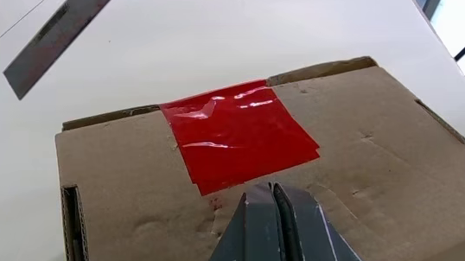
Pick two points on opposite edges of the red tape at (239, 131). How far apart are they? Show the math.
True span ≈ 4.6 cm
Edge pixels: (181, 150), (289, 115)
Apparent span = √((289 − 181)² + (150 − 115)²) = 114 px
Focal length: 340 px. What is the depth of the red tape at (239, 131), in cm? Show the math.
Distance from the camera = focal length × true span ÷ apparent span = 340 × 4.6 ÷ 114 = 13.7 cm
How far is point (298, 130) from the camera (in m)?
0.133
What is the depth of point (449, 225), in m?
0.104
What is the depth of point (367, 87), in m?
0.154
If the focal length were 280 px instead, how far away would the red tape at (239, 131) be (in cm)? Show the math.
Distance from the camera = focal length × true span ÷ apparent span = 280 × 4.6 ÷ 114 = 11.3 cm
